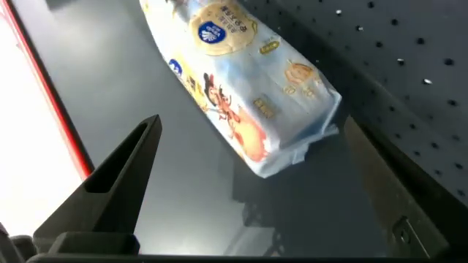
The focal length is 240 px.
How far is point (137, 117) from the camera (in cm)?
29.3
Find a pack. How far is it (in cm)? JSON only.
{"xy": [241, 87], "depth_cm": 18.2}
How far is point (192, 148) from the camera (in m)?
0.27
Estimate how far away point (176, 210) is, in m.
0.25
